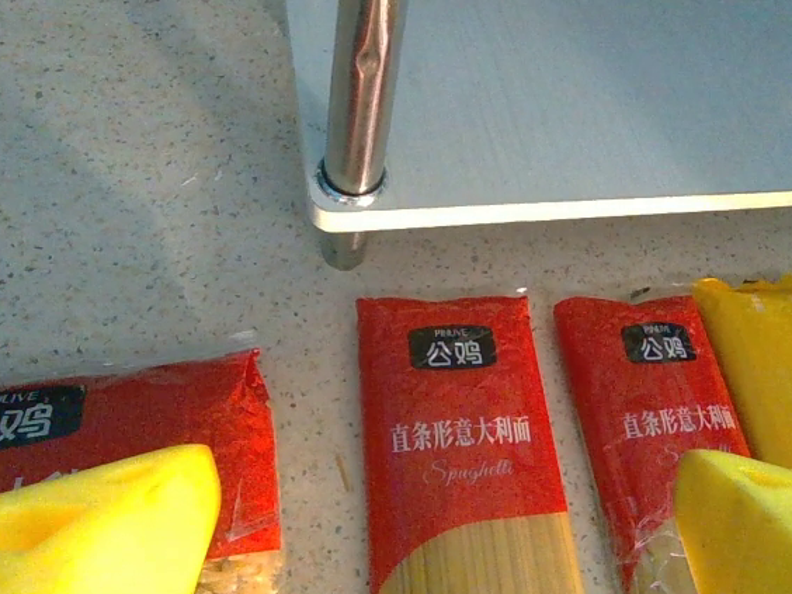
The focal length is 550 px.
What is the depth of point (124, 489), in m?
0.073
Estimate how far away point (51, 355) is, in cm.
23.6
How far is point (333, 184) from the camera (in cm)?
22.8
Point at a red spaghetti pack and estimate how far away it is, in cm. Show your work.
Location: (653, 403)
Edge pixels: (592, 467), (739, 428)
Size in the image = √((739 - 592)² + (467 - 428)²) = 152 px
Actual size ≈ 7.5 cm
Distance from the camera = focal length × actual size / size in the image = 550 × 7.5 / 152 = 27.1 cm
